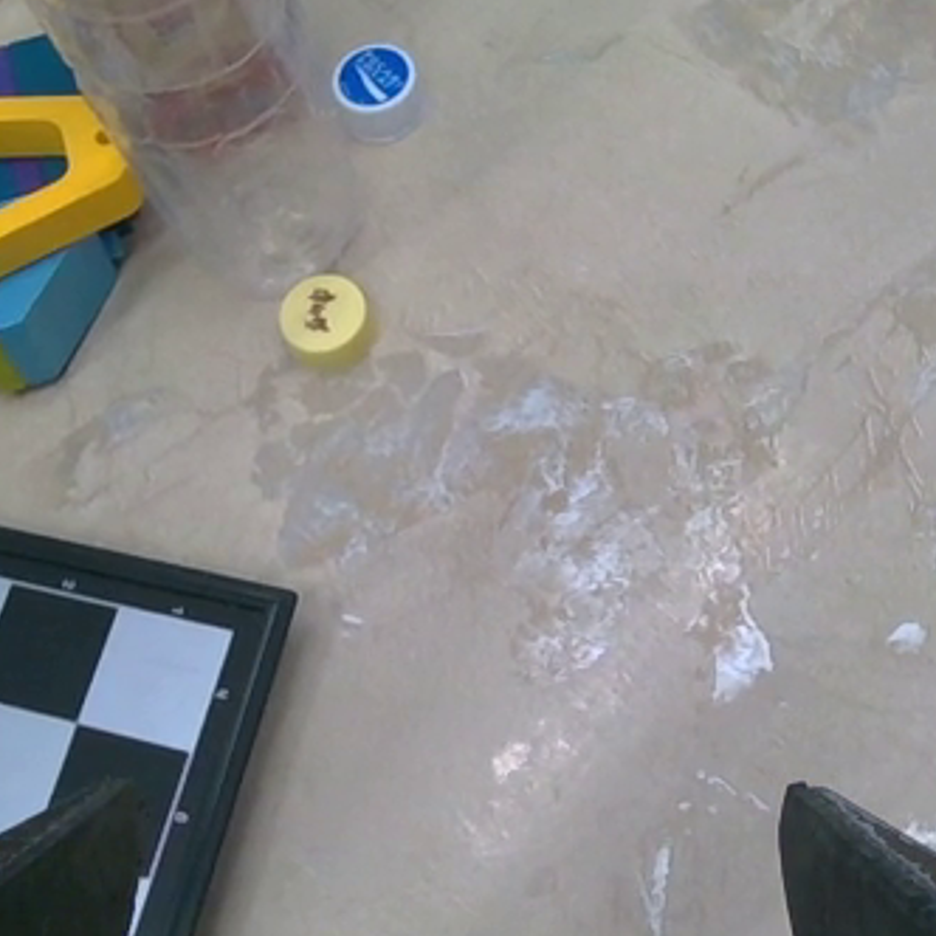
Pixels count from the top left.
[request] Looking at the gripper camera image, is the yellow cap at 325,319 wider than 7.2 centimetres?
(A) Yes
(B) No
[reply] B
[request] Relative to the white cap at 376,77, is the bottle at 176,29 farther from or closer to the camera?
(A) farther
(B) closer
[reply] B
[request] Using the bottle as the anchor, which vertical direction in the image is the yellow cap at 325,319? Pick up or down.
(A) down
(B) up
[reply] A
